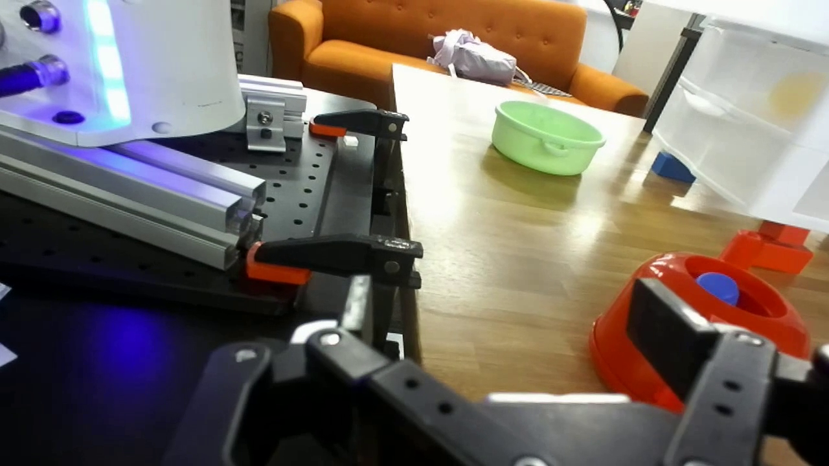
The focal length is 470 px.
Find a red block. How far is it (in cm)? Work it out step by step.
Position in the image: (782, 257)
Endpoints: (763, 267), (772, 237)
Size in pixels = sqrt((772 - 763)**2 + (267 - 237)**2) = 31 px
Actual size ~ 3.5 cm
Depth = focal length * actual size / size in pixels = 470 * 3.5 / 31 = 53.1 cm
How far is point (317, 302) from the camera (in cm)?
30.3
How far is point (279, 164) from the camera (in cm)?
41.7
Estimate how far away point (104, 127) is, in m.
0.29
